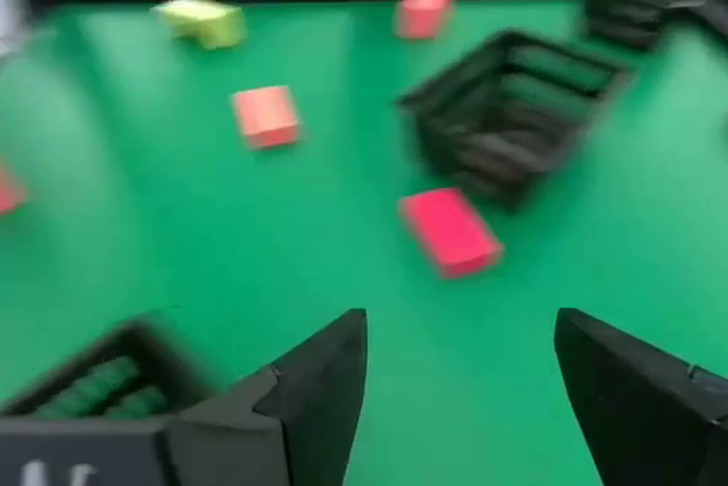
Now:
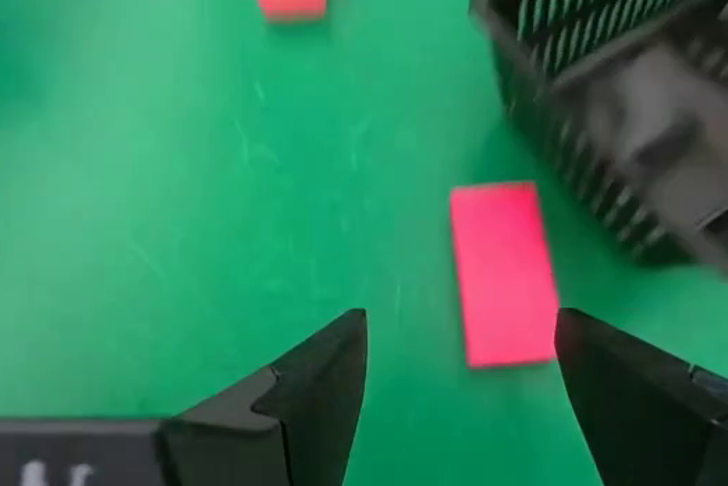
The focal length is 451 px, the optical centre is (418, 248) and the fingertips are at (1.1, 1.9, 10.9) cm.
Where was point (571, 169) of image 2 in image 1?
[474, 172]
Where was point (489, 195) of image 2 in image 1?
[430, 194]
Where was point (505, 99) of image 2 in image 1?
[423, 154]
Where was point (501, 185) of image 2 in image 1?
[436, 190]
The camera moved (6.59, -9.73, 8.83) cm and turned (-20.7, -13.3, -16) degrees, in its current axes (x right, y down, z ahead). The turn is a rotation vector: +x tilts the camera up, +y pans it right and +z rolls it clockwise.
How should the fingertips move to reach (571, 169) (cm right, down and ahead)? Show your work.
Same point in image 1: (474, 172)
Lens distortion: small
Corrected for the turn = (474, 172) rotated by (20.7, 13.3, 16) degrees = (651, 14)
Parallax in y = 14 - 169 = -155 px
Pixels from centre = 14 - 248 = -234 px
Depth = (focal length * move down - pixels from centre * move ahead) / parallax = (451 * (-9.73) - (-234) * 8.83) / (-155) = (-4388.23 - (-2066.22)) / (-155) = -2322.01 / (-155) = 15.0 cm
Right of the camera = (x - centre x) * depth / focal length = (571 - 418) * 15.0 / 451 = 5.1 cm
Down from the camera = (y - centre y) * depth / focal length = (169 - 248) * 15.0 / 451 = -2.6 cm
From the fingertips = (right, down, depth) - fingertips = (5.1, -2.6, 15.0) - (1.1, 1.9, 10.9) = (4.0, -4.5, 4.1) cm
Between the fingers? no
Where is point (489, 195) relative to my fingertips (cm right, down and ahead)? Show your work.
Same point in image 1: (430, 194)
Lens distortion: small
Corrected for the turn = (430, 194) rotated by (20.7, 13.3, 16) degrees = (588, 31)
Parallax in y = 31 - 195 = -164 px
Pixels from centre = 31 - 248 = -217 px
Depth = (focal length * move down - pixels from centre * move ahead) / parallax = (451 * (-9.73) - (-217) * 8.83) / (-164) = (-4388.23 - (-1916.11)) / (-164) = -2472.12 / (-164) = 15.1 cm
Right of the camera = (x - centre x) * depth / focal length = (489 - 418) * 15.1 / 451 = 2.4 cm
Down from the camera = (y - centre y) * depth / focal length = (195 - 248) * 15.1 / 451 = -1.8 cm
From the fingertips = (right, down, depth) - fingertips = (2.4, -1.8, 15.1) - (1.1, 1.9, 10.9) = (1.3, -3.7, 4.2) cm
Between the fingers? no
